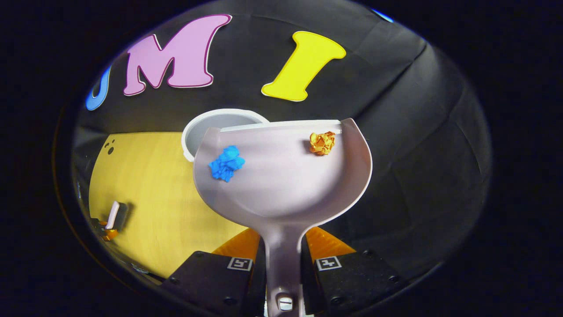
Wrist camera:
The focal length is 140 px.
estimated depth of the bin near x=220, y=121: 33.1 cm
the spot at pixel x=389, y=185 distance from viewpoint: 41.2 cm
the spot at pixel x=311, y=202 to the dustpan near x=281, y=176 dist: 5.3 cm
camera range to the dustpan near x=281, y=176: 17.8 cm
larger camera distance the spot at pixel x=200, y=90 or the spot at pixel x=292, y=227: the spot at pixel x=200, y=90
